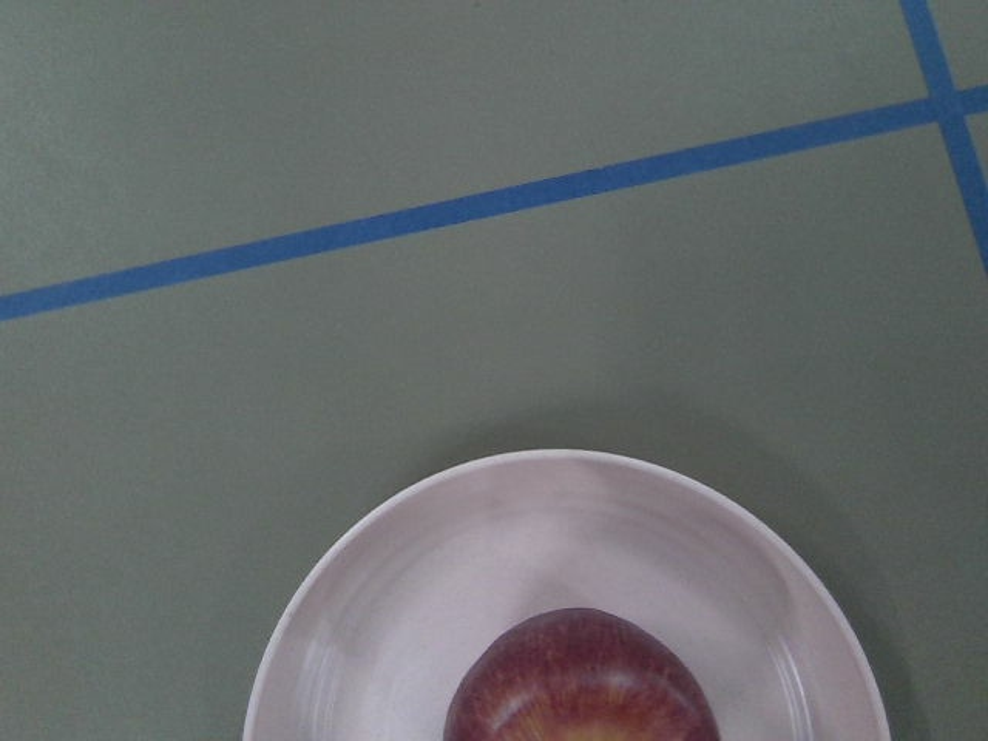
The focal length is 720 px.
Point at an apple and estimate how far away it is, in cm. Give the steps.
Location: (575, 675)
Edge pixels: (466, 674), (690, 674)
Size in the image = 690 - 466 = 224 px
Real size ≈ 6.4 cm
Distance from the camera = focal length · real size / size in the image = 720 · 6.4 / 224 = 20.6 cm
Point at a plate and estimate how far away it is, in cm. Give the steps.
Location: (499, 541)
Edge pixels: (294, 595), (831, 595)
Size in the image = 831 - 294 = 537 px
Real size ≈ 17.2 cm
Distance from the camera = focal length · real size / size in the image = 720 · 17.2 / 537 = 23.1 cm
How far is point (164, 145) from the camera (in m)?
0.289
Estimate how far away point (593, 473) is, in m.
0.243
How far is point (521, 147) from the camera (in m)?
0.278
